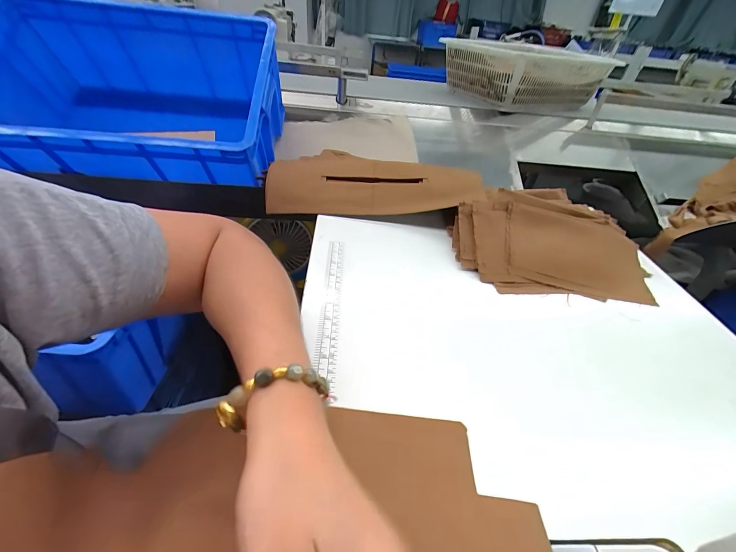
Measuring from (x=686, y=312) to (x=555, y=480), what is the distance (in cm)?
28.4

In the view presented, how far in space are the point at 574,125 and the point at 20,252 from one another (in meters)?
1.188

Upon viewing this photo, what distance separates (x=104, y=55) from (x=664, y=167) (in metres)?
1.434

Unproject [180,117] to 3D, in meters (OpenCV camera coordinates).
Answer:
(-0.458, -0.387, 0.782)

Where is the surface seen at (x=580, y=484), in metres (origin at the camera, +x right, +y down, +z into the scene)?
(0.286, 0.281, 0.430)

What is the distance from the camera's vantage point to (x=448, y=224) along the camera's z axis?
20.01 inches

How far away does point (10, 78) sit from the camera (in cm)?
60.5

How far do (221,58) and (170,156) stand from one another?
0.307 m

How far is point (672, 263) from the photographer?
1045 millimetres

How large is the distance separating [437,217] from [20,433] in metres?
0.486

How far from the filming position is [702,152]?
0.889 metres

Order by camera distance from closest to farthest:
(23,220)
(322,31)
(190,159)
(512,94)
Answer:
1. (23,220)
2. (190,159)
3. (512,94)
4. (322,31)

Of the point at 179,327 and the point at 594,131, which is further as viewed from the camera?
the point at 594,131

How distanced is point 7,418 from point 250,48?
72.5 cm

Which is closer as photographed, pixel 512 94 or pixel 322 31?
pixel 512 94

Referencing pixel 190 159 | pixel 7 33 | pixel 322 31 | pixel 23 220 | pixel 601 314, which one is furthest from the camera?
pixel 322 31

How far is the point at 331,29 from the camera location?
1.650 metres

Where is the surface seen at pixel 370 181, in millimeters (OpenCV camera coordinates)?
(5, -159, 539)

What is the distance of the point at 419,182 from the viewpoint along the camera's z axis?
0.538m

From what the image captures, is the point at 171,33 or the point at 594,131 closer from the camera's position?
the point at 171,33

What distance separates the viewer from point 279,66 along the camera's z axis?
2.544 ft

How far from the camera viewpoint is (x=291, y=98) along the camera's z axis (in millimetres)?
835

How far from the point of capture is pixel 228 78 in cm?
71.4
